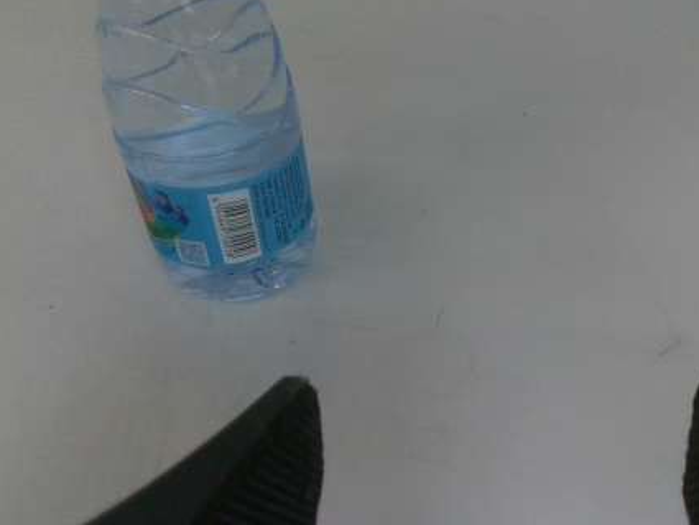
Prompt: How far ahead along the tool axis is the bottle from the TCP?
Response: 13.8 centimeters from the fingertips.

Prompt: pointing at the bottle: required horizontal and vertical move
Response: It needs 9.3 centimeters to the left and 3.2 centimeters up.

